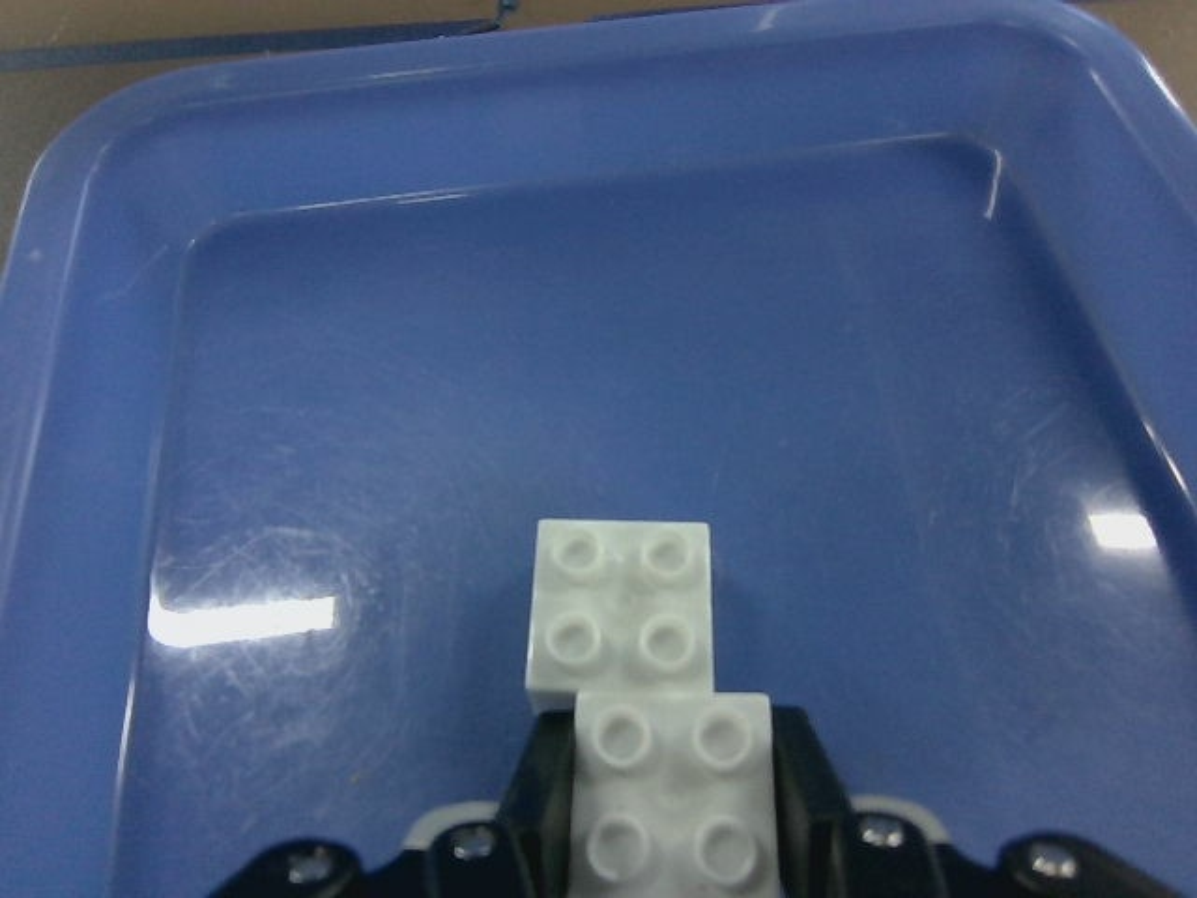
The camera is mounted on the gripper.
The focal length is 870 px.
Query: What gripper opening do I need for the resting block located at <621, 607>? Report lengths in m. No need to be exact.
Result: 0.03 meters.
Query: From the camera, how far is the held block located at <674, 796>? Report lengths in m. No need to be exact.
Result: 0.13 meters.
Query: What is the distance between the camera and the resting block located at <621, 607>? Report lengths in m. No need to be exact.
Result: 0.15 meters.
